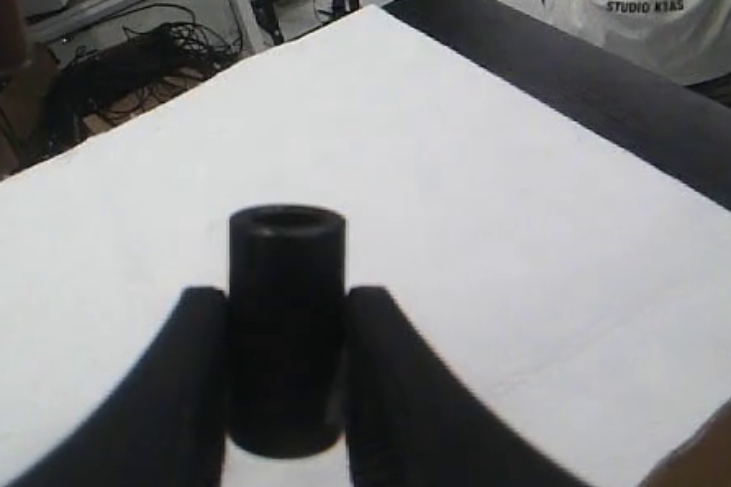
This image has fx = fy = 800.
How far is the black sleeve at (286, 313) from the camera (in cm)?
11.1
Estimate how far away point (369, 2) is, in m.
2.378
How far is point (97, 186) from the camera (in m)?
0.628
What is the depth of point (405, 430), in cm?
8.0
